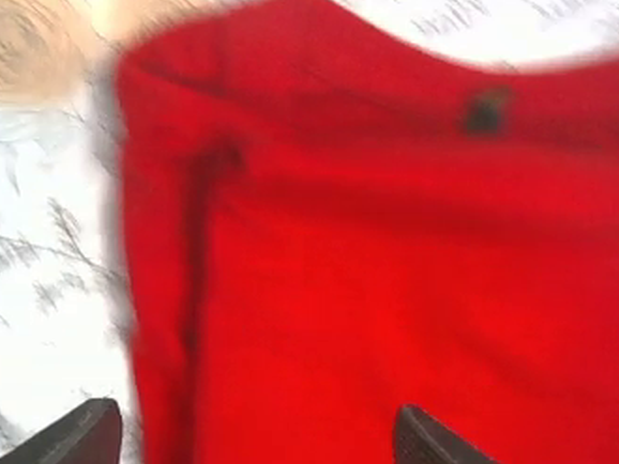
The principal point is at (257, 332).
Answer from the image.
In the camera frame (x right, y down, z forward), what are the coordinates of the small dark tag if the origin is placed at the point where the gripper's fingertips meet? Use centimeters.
(8.1, -9.4, 10.6)
